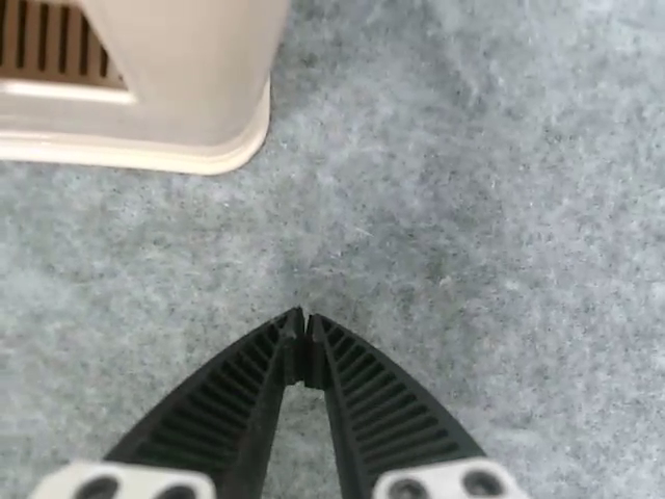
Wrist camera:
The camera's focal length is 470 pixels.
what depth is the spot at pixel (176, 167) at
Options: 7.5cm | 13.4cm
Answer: 13.4cm
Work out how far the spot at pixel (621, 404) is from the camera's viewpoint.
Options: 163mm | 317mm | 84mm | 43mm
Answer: 163mm
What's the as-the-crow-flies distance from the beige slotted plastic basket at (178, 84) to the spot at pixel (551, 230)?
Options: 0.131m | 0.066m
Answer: 0.131m
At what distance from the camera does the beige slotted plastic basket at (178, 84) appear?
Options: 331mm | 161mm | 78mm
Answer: 78mm
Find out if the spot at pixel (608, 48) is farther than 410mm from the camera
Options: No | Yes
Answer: No
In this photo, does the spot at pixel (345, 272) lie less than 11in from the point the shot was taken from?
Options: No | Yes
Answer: Yes
